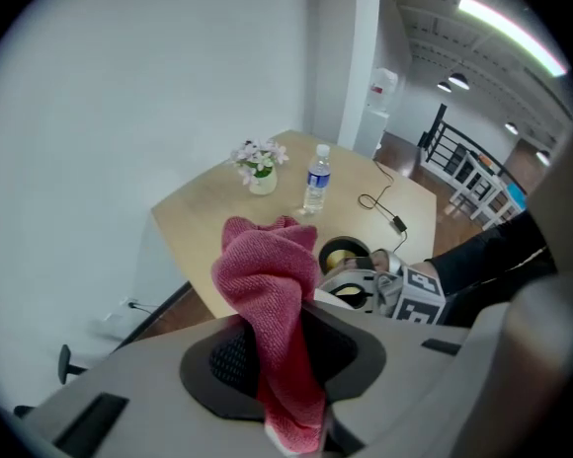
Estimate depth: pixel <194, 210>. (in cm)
51.7
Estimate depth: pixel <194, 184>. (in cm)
60.9
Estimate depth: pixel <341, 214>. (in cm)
51.6
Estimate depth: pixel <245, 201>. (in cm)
54.3
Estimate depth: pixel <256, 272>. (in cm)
8.2
